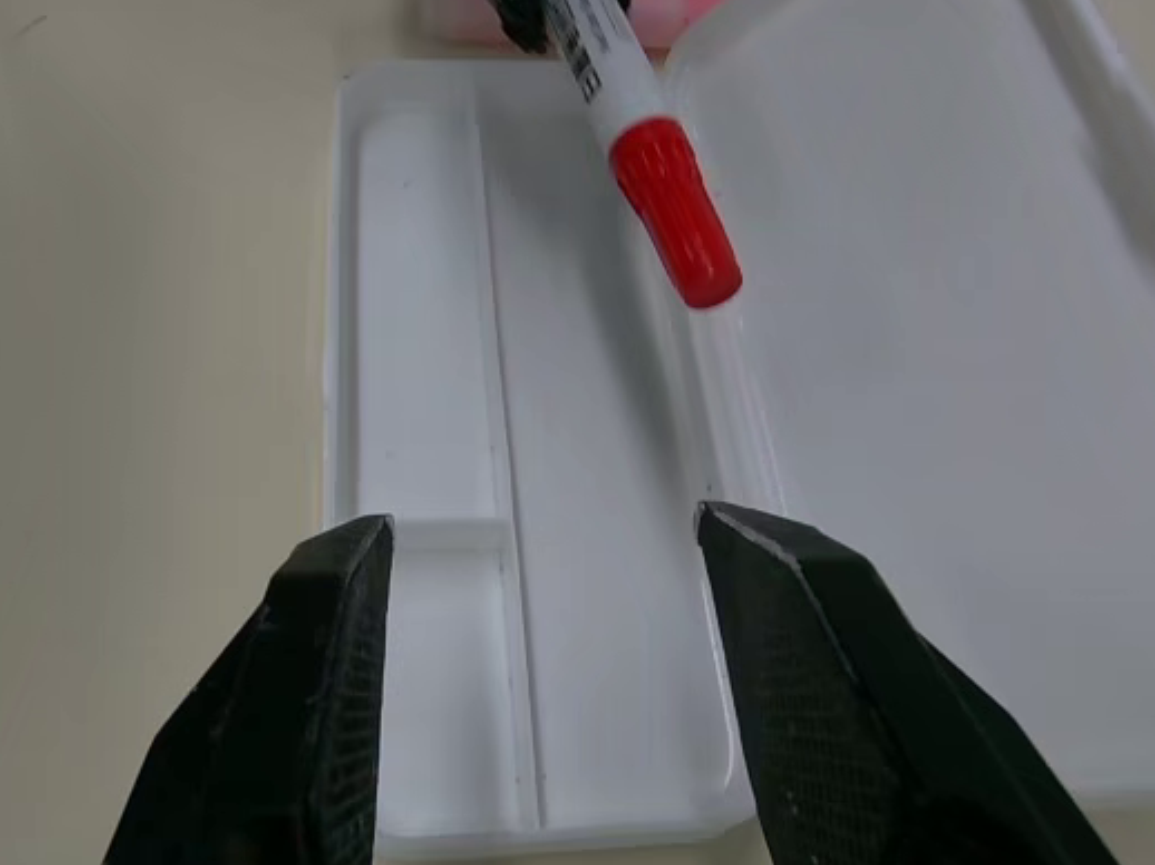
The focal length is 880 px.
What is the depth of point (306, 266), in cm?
22.5
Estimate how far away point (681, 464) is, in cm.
20.4
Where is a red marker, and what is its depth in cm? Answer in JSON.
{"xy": [645, 146], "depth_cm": 16.5}
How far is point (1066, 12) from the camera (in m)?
0.168
